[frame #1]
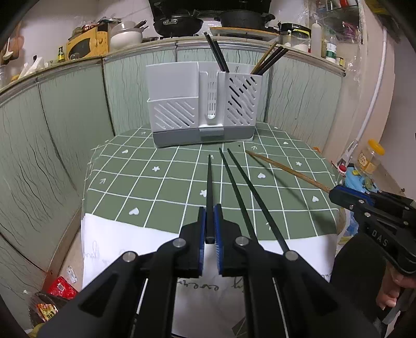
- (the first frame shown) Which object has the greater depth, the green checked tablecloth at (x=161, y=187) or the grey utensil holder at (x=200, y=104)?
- The grey utensil holder
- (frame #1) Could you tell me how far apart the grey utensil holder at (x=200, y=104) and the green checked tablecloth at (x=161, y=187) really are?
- 18.3 cm
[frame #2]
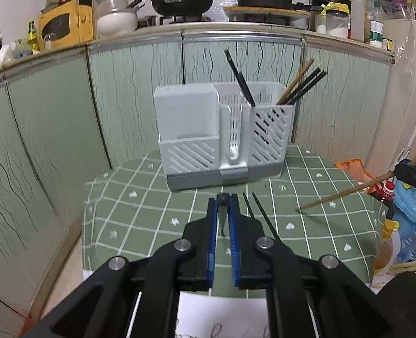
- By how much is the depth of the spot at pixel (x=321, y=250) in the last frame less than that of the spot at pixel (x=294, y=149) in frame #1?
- 8.9 cm
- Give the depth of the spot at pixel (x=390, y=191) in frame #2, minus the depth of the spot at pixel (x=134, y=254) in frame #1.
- 46.9 cm
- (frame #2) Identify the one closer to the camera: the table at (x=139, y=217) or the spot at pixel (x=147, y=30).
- The table at (x=139, y=217)
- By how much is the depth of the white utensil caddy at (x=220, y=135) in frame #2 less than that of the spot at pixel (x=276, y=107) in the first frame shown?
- 34.1 cm
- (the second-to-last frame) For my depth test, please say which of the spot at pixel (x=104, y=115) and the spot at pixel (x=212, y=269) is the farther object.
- The spot at pixel (x=104, y=115)
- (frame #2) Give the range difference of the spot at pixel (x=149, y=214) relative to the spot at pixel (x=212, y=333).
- 16.1 cm
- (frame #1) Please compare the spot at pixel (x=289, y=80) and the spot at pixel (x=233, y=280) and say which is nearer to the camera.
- The spot at pixel (x=233, y=280)
